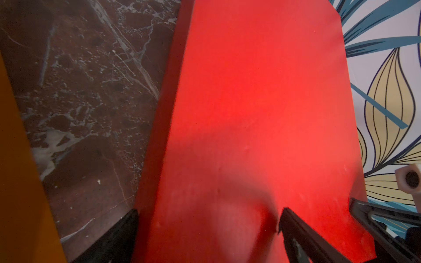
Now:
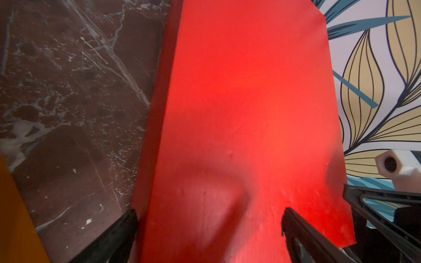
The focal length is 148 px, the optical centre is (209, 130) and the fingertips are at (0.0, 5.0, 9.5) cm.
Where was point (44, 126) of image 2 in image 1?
[74, 136]
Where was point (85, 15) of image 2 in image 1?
[117, 29]
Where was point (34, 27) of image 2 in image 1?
[72, 41]
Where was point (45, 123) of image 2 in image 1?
[75, 133]
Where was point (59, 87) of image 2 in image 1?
[90, 98]
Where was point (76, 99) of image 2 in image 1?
[105, 110]
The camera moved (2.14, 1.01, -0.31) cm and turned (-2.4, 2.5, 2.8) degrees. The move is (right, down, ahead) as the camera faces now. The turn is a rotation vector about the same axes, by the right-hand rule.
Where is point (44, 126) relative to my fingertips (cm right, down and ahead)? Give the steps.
Match in image 1: (74, 136)
Lens distortion: small
Without the rotation = (74, 136) rotated by (2.4, -2.5, -2.8) degrees = (62, 137)
Shift in x = 62 - 44 = 18 px
Pixels from centre = 62 - 209 = -147 px
Depth = (focal length * move right - pixels from centre * move ahead) / shift = (148 * 2.14 - (-147) * (-0.31)) / 18 = (316.72 - 45.57) / 18 = 271.15 / 18 = 15.1 cm
Right of the camera ≈ -17.0 cm
Down from the camera ≈ -0.5 cm
From the fingertips = (right, down, depth) - fingertips = (-17.0, -0.5, 15.1) - (0.0, 5.0, 9.5) = (-17.0, -5.5, 5.6) cm
Between the fingers? no
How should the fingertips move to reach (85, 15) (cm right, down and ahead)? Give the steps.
Match in image 1: (117, 29)
Lens distortion: small, but non-square pixels can throw off triangulation
Estimated depth ≈ 18.1 cm
Right of the camera ≈ -15.3 cm
Down from the camera ≈ -13.4 cm
From the fingertips = (right, down, depth) - fingertips = (-15.3, -13.4, 18.1) - (0.0, 5.0, 9.5) = (-15.3, -18.4, 8.6) cm
Between the fingers? no
